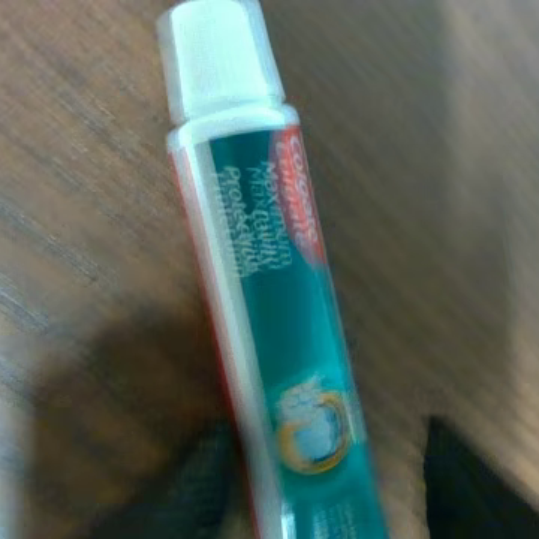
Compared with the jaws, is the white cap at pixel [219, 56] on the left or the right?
left
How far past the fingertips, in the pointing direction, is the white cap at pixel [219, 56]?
2.4 cm
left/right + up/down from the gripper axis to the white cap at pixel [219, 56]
1.6 cm left, then 6.8 cm up
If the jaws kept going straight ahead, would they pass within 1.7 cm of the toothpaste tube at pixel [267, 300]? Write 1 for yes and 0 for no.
0
